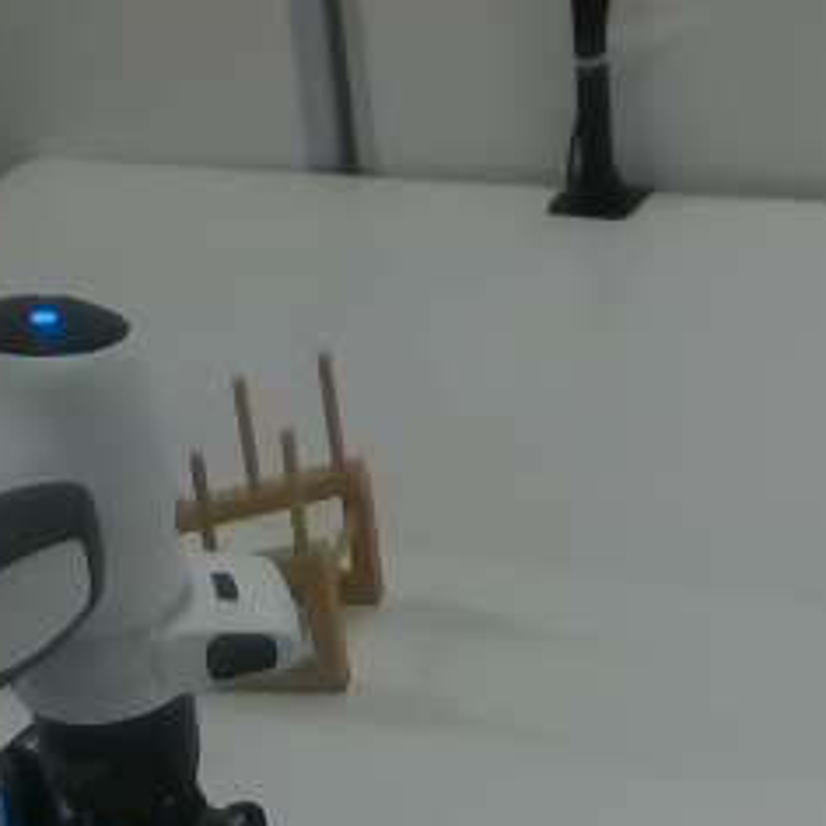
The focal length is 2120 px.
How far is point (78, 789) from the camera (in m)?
0.95
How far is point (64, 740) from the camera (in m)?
0.94
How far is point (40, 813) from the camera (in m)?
1.05
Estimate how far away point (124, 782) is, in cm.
94.7
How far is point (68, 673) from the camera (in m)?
0.90
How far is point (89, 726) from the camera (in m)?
0.94
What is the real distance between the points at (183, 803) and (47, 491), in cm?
20.1
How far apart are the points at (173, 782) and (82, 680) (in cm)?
8.1
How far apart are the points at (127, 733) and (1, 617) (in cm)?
13.1
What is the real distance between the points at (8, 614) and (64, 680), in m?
0.09
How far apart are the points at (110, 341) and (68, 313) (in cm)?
2.5
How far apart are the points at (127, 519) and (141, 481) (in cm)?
1.7
